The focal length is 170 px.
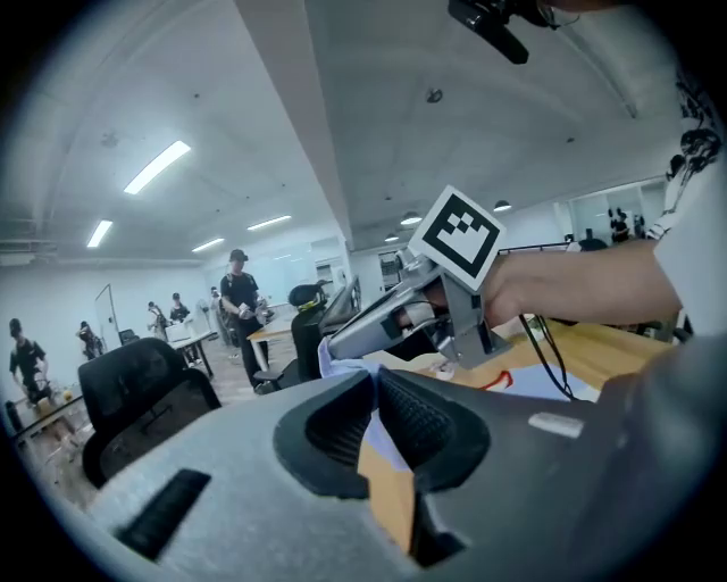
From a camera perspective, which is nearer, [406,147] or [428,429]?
[428,429]

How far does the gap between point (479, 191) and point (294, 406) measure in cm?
720.0

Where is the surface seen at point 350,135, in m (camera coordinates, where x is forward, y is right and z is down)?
(2.345, -0.316, -2.570)

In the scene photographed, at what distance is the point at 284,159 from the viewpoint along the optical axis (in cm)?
277.1

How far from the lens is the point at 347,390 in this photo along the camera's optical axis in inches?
3.19

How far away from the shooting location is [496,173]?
12.611ft

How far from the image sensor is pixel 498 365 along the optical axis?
0.53 meters

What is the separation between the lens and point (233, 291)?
1.70 metres

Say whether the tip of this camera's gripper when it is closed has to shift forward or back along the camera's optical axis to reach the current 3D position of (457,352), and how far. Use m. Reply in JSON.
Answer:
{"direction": "forward", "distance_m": 0.033}

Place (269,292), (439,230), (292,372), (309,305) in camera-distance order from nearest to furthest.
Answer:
(439,230), (309,305), (292,372), (269,292)

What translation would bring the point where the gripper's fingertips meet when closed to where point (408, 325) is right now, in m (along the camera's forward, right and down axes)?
(0.029, 0.025, -0.021)

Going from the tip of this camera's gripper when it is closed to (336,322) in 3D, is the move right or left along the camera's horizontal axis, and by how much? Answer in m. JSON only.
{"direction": "left", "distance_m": 0.138}

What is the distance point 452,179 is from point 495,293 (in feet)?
18.44

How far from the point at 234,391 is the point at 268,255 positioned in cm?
410.4

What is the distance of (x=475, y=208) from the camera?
0.399ft

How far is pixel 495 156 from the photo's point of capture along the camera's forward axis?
304.0 centimetres

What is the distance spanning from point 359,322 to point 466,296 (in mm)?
93

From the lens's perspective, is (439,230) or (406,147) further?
(406,147)

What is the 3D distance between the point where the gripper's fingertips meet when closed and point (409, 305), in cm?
5.3

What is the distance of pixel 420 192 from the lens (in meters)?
4.89

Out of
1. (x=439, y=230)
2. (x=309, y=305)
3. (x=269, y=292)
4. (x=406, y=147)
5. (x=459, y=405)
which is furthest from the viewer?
(x=269, y=292)

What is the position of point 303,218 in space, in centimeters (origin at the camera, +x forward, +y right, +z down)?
(500.5, -205.1, -215.3)

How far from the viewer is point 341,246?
5.04 meters

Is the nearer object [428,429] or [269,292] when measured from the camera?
[428,429]

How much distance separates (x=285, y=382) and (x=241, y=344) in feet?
3.10

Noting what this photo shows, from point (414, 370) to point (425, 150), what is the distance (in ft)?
13.53

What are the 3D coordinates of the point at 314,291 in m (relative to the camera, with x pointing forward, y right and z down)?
(1.109, -0.365, 0.030)
